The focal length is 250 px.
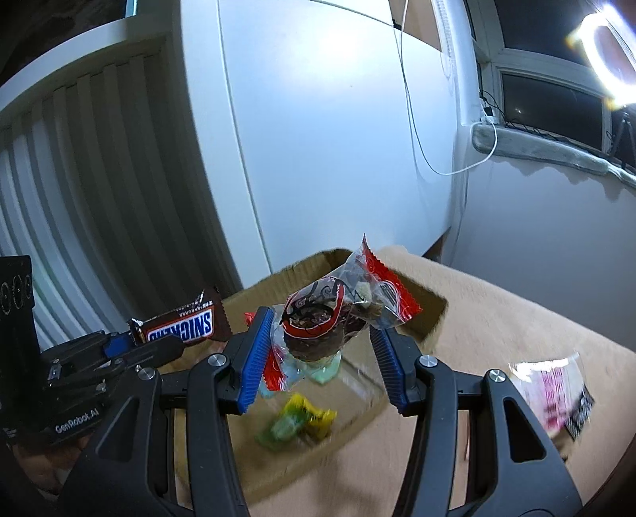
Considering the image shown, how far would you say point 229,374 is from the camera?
2.91 inches

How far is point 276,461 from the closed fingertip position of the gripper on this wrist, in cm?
14.0

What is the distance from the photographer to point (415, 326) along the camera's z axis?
240mm

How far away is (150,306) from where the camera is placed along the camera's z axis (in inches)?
12.09

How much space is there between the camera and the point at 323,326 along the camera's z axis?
0.099 meters

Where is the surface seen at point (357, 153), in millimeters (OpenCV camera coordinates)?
(53, -138, 320)

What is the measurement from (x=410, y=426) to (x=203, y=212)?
0.995 ft

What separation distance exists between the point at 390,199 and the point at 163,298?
412 mm

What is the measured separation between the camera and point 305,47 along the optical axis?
0.205 metres

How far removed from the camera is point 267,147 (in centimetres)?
22.7

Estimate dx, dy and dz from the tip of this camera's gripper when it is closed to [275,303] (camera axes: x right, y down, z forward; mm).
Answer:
(-52, 23, 151)

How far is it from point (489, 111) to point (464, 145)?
36.5 centimetres

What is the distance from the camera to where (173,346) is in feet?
0.435

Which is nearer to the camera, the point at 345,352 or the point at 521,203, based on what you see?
the point at 345,352

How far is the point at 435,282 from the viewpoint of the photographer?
31.3cm

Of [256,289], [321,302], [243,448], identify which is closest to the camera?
[321,302]

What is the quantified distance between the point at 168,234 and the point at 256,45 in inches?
10.45

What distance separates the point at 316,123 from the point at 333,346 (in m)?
0.246

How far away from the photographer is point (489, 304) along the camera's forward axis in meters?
0.257

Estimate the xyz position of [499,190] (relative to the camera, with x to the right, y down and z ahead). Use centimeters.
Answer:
(50.5, -17.4, 53.4)

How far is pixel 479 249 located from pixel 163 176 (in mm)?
822

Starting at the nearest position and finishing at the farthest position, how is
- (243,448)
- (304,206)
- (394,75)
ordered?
1. (243,448)
2. (304,206)
3. (394,75)

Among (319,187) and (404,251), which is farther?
(404,251)

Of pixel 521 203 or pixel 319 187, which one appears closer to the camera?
pixel 319 187

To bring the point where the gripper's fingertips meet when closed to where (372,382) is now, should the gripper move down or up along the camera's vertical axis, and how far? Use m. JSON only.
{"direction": "down", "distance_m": 0.086}

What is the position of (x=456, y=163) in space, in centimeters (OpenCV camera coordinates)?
(39.2, -25.4, 58.8)

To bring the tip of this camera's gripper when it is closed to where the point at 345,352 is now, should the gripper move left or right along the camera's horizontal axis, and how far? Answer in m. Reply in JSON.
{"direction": "right", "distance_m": 0.026}
